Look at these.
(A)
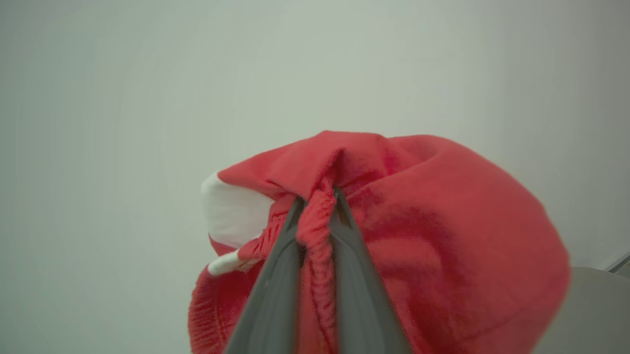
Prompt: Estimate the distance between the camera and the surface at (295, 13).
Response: 16.0 inches

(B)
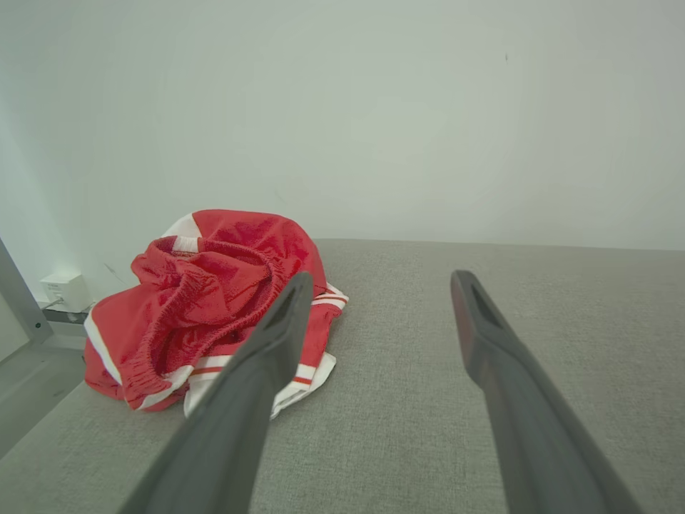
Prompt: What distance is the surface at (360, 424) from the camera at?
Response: 9.0 inches

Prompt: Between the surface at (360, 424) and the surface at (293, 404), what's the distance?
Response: 2.1 inches

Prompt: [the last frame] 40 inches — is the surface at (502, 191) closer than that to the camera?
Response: yes

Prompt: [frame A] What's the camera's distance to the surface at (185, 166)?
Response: 15.1 inches

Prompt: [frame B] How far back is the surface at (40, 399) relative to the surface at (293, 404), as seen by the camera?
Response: 21.0 inches

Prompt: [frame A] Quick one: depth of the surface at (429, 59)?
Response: 18.7 inches

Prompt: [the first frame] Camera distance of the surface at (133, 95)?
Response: 14.1 inches

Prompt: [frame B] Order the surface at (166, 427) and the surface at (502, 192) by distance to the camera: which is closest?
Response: the surface at (166, 427)

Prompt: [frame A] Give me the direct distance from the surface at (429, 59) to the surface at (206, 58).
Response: 16.8 inches

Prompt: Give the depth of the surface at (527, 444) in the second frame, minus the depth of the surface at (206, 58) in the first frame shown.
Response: -12.8 inches

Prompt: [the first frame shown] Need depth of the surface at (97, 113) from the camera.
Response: 13.6 inches

